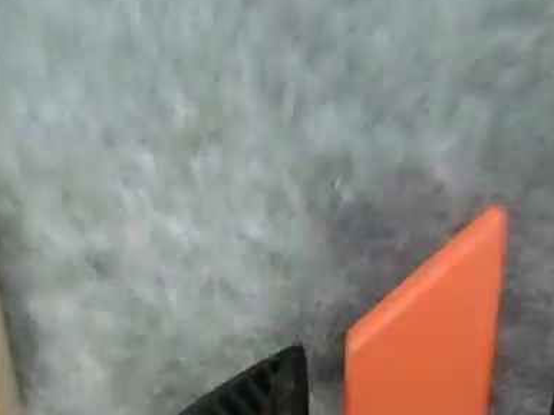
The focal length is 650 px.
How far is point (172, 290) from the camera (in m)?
0.121
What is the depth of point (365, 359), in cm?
11.5
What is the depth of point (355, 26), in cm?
11.4
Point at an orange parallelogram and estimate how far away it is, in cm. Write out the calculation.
Position in the image: (418, 369)
Endpoints: (346, 385), (488, 401)
Size in the image = √((488 − 346)² + (401 − 385)²) = 143 px
Actual size ≈ 2.6 cm
Depth = focal length × actual size / size in the image = 650 × 2.6 / 143 = 11.8 cm
